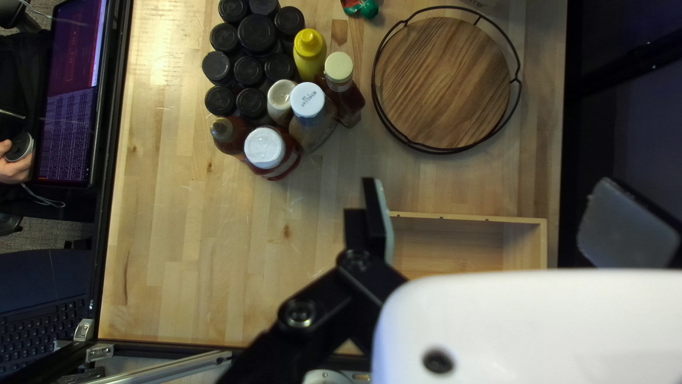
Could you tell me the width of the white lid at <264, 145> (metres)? 0.055
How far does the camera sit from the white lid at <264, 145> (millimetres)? 494
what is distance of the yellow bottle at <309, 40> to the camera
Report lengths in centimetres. 49.8
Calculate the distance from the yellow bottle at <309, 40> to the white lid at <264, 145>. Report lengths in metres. 0.153
